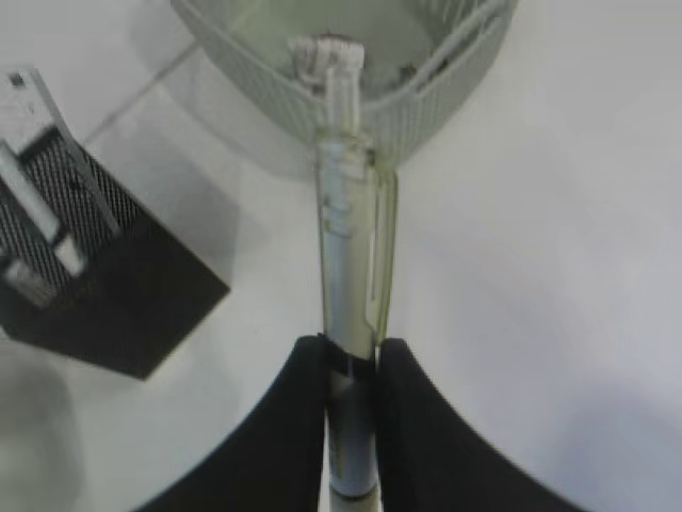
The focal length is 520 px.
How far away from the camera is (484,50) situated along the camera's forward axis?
293 mm

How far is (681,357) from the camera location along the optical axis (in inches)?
10.81

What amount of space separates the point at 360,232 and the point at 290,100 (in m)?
0.191

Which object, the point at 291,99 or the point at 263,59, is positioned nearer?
the point at 291,99

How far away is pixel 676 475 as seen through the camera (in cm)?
25.5

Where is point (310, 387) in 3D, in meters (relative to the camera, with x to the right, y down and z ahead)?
(-0.006, 0.027, 0.094)

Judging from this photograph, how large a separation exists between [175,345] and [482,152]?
8.80 inches

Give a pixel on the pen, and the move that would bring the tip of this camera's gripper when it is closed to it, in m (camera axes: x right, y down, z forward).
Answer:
(351, 309), offset (0.000, -0.017, -0.016)

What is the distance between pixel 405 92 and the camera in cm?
25.4

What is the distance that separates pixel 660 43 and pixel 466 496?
38.0 centimetres

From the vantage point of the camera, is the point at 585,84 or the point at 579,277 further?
the point at 585,84

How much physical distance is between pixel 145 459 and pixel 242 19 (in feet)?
1.011

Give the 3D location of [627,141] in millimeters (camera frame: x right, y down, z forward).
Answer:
(176, -60, 325)

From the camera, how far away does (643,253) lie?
0.978 feet

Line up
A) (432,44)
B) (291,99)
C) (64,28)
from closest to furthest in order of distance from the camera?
(291,99) < (432,44) < (64,28)

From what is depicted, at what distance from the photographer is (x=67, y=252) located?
0.260 metres

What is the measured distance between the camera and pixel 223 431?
29.1 cm

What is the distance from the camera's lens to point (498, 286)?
0.989 feet
